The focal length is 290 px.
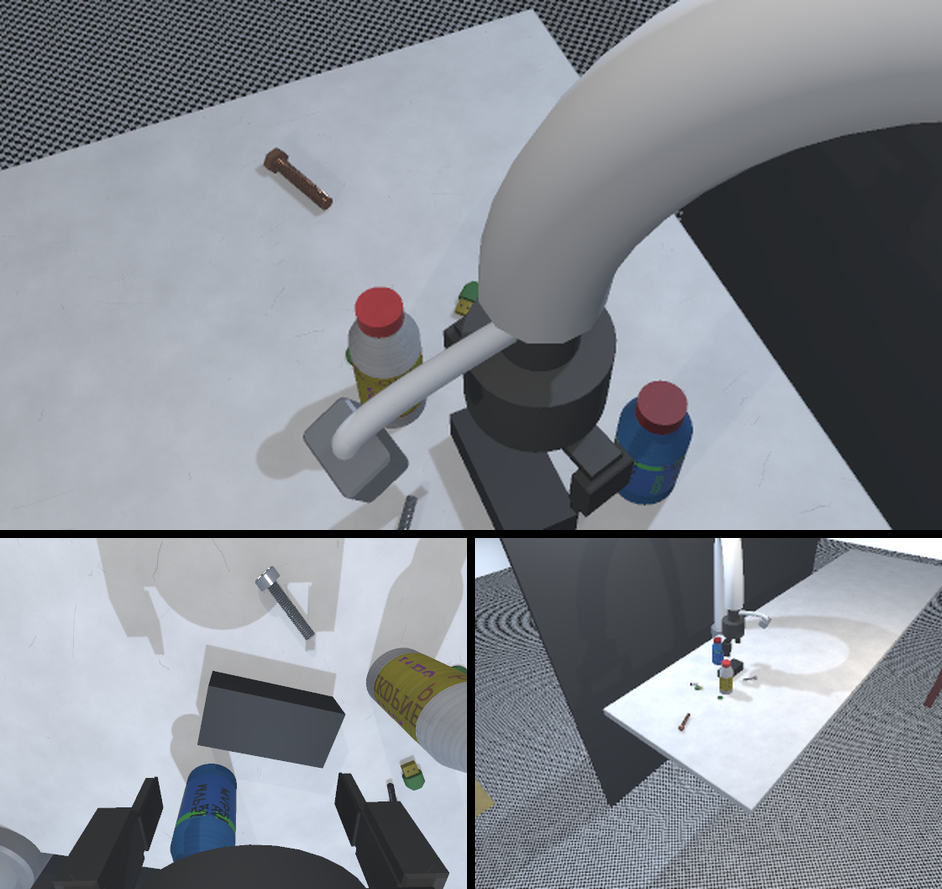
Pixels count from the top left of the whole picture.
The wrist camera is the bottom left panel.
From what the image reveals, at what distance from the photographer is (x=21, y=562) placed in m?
0.192

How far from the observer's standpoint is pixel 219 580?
7.60 inches

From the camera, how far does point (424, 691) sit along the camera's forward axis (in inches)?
6.16

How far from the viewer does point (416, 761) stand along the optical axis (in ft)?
0.834

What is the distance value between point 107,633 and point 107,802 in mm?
163

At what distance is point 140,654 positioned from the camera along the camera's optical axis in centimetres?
21.8

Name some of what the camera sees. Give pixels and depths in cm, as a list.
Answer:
- bolt (283,600): 18.7 cm
- block (269,720): 20.4 cm
- plug (412,775): 25.2 cm
- bottle (206,811): 20.9 cm

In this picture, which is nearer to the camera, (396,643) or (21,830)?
(396,643)

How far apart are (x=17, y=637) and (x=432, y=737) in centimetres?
27.6

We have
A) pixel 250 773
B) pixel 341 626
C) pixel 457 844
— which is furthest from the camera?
pixel 457 844

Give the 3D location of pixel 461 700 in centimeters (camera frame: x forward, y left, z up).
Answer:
(13.6, -11.1, 0.7)

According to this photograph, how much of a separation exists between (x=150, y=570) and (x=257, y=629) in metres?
0.081

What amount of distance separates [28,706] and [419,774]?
334 millimetres

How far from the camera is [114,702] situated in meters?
0.236

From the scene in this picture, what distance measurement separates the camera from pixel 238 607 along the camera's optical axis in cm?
20.0

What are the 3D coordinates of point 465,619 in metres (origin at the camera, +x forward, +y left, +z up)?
(0.199, -0.166, 0.067)

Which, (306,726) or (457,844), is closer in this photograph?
(306,726)

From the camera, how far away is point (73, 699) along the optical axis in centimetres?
23.6
